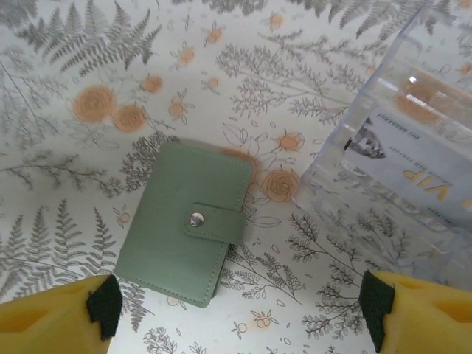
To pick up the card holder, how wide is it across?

8.0 cm

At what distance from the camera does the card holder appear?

Depth: 20.0 cm.

